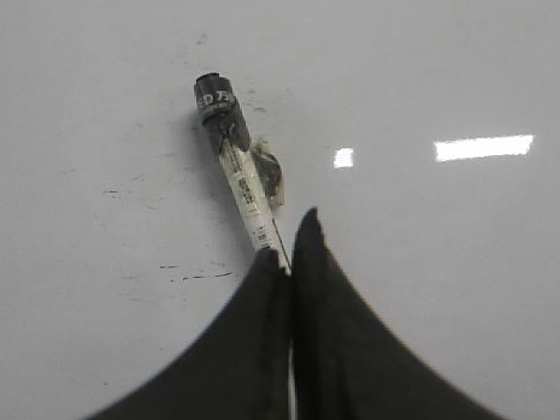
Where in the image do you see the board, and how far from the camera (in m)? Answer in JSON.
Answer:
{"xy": [511, 13], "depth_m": 0.319}

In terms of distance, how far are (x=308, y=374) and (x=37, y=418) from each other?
0.276 metres

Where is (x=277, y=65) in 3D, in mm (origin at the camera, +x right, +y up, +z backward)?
(-1, 80, -322)

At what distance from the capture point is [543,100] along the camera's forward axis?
0.318 meters

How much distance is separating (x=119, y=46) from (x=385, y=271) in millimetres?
191

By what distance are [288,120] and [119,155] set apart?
9.4 centimetres

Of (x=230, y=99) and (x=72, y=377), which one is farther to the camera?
(x=72, y=377)

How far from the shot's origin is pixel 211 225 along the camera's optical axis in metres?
0.321

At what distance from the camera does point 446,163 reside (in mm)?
319

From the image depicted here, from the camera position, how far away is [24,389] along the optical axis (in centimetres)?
32.4

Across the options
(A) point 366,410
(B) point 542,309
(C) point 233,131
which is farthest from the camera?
(B) point 542,309

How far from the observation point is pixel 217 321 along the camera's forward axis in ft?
0.310

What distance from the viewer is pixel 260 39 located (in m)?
0.322

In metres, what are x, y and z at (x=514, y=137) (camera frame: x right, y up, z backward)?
(0.128, 0.039, -0.318)

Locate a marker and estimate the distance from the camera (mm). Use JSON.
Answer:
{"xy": [243, 176], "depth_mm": 293}

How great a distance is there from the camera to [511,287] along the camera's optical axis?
0.318 metres

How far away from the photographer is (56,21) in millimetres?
324

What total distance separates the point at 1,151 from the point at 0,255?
0.056m

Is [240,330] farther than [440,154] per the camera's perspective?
No
